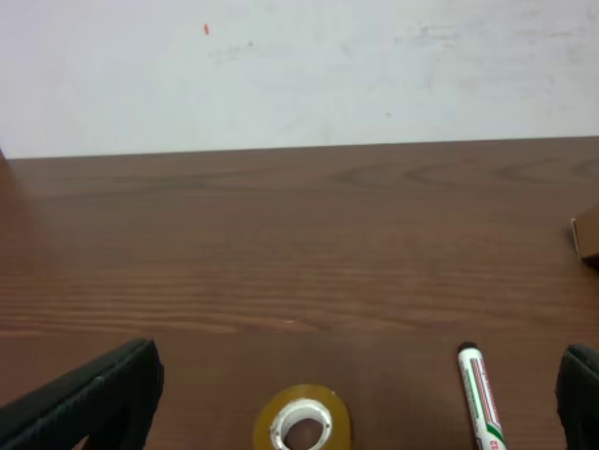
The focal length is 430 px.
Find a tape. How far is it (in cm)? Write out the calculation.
Pixel: (306, 401)
Edges: (259, 417), (348, 417)
Apparent span = 348 - 259 = 89 px
Real span ≈ 5.2 cm
Depth = focal length · real span / apparent span = 430 · 5.2 / 89 = 25.1 cm
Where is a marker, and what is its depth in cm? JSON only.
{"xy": [470, 358], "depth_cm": 27.3}
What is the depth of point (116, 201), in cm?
50.7
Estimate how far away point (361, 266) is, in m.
0.38
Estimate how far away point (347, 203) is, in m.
0.48
